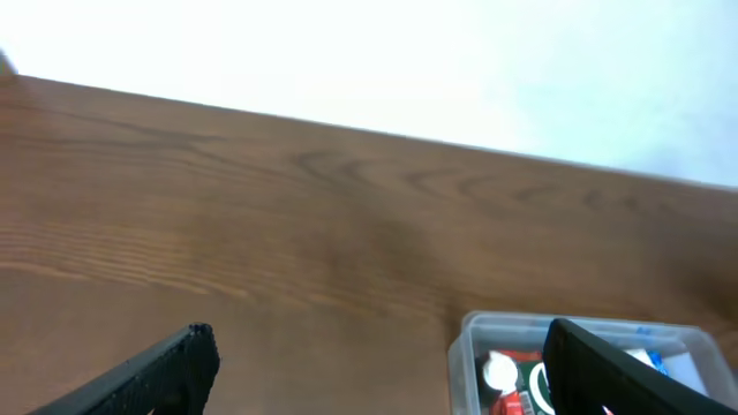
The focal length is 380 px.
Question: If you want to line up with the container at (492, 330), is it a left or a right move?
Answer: right

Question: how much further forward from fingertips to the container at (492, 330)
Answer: 26.7 cm

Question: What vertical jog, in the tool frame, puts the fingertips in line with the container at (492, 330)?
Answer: down 25.5 cm

